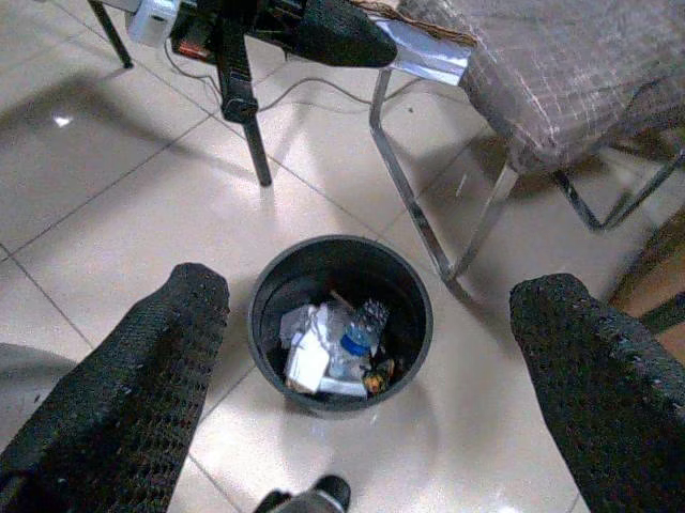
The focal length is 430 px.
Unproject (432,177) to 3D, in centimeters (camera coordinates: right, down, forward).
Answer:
(20.4, -17.1, 97.5)

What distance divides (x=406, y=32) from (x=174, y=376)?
0.241 metres

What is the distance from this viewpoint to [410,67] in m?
0.269

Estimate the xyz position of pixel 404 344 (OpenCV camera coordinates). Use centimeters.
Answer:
(9.4, 14.0, 66.2)

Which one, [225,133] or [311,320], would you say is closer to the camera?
[311,320]

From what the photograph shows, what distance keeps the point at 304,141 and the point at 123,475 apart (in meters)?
1.006

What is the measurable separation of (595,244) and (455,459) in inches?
21.02

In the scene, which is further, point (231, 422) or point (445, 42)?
point (231, 422)

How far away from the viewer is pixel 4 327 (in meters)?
0.802

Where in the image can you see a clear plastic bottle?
[358, 326]

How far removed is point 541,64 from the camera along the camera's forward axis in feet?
1.790

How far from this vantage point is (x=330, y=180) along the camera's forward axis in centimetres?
96.8

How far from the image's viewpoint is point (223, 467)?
2.249 ft

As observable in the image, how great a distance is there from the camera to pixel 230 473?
2.236 ft

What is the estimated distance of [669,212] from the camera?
94.0cm

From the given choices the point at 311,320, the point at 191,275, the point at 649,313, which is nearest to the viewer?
the point at 191,275

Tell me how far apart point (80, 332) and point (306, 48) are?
0.770 meters

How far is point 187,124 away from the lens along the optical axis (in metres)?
1.043
